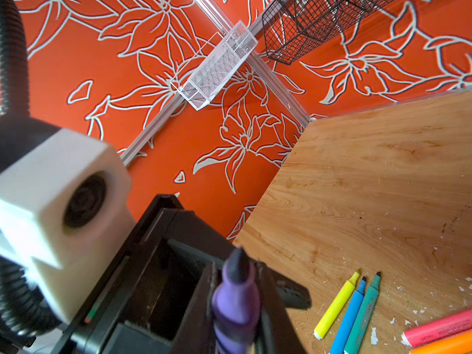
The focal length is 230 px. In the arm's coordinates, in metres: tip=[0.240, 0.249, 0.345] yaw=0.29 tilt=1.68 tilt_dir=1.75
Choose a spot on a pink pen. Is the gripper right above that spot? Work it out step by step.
Pink pen: pixel (457, 322)
Where the gripper would land: (233, 274)
Gap right in the picture ≈ 0.050 m
Gap up in the picture ≈ 0.115 m, after correcting for the viewing angle (in raw pixels, the point is below the landing spot)
Picture right, in the arm's axes = (cos(yaw), sin(yaw)) = (cos(0.29), sin(0.29)) = (0.958, 0.286)
Picture up, in the arm's axes = (-sin(yaw), cos(yaw)) = (-0.286, 0.958)
Move = gap right * picture right + gap up * picture up = 0.050 * (0.958, 0.286) + 0.115 * (-0.286, 0.958) = (0.015, 0.124) m
Target = tip + move = (0.240, 0.249) + (0.015, 0.124) = (0.255, 0.373) m
Distance to move = sqrt(0.015^2 + 0.124^2) = 0.125 m
Lined up (within 0.02 m)? 0.125 >= 0.02, so no
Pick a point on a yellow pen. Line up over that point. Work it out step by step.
Yellow pen: pixel (337, 307)
Where the gripper would land: (233, 274)
Gap right in the picture ≈ -0.074 m, after correcting for the viewing angle (in raw pixels, the point is right of the landing spot)
Gap up in the picture ≈ 0.200 m, after correcting for the viewing angle (in raw pixels, the point is below the landing spot)
Picture right, in the arm's axes = (cos(yaw), sin(yaw)) = (cos(0.29), sin(0.29)) = (0.958, 0.286)
Picture up, in the arm's axes = (-sin(yaw), cos(yaw)) = (-0.286, 0.958)
Move = gap right * picture right + gap up * picture up = -0.074 * (0.958, 0.286) + 0.200 * (-0.286, 0.958) = (-0.128, 0.170) m
Target = tip + move = (0.240, 0.249) + (-0.128, 0.170) = (0.112, 0.419) m
Distance to move = sqrt((-0.128)^2 + 0.170^2) = 0.213 m
Lined up before moving (within 0.02 m)? 0.213 >= 0.02, so no
